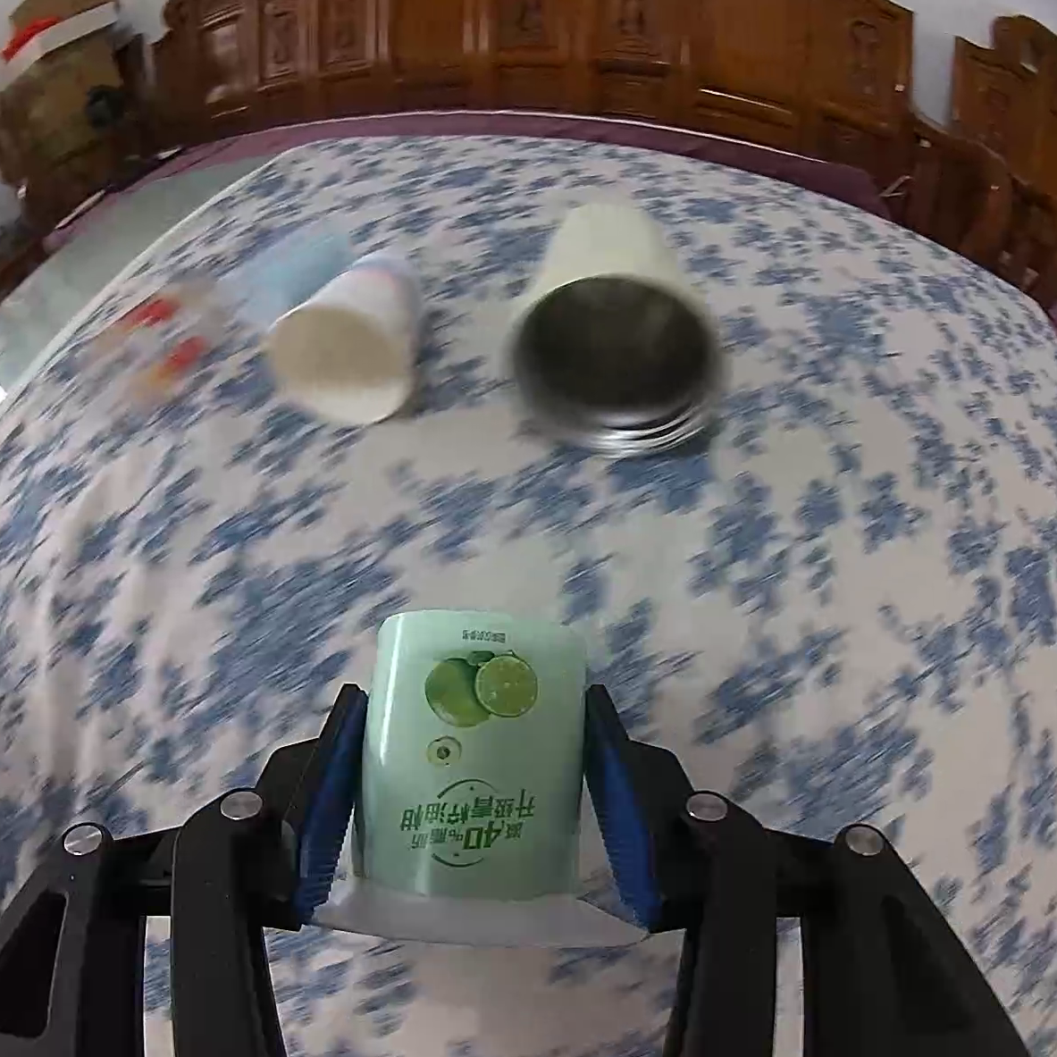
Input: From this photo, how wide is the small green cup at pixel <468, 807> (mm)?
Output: 41 mm.
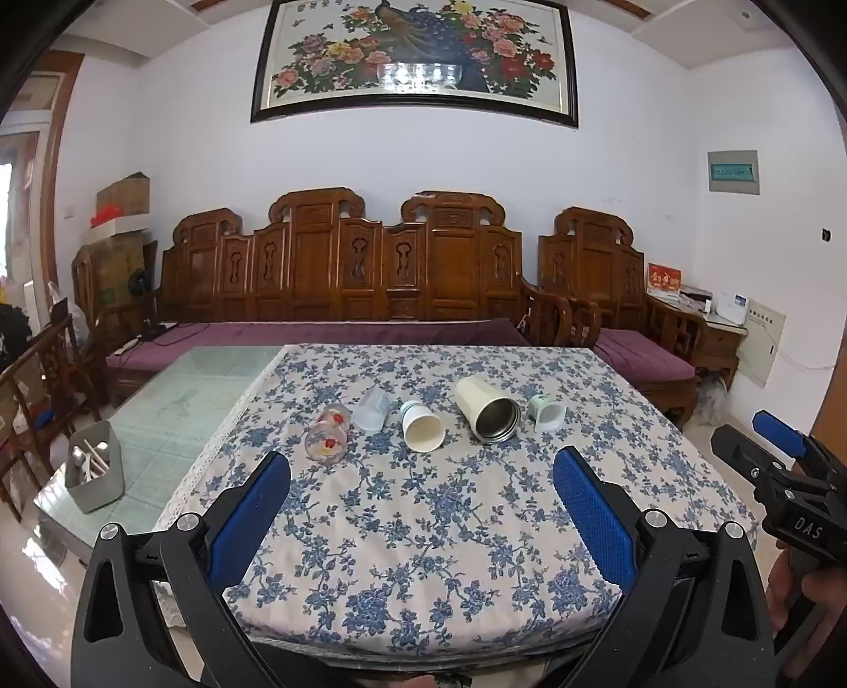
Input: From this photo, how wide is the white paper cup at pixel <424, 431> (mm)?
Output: 67 mm.
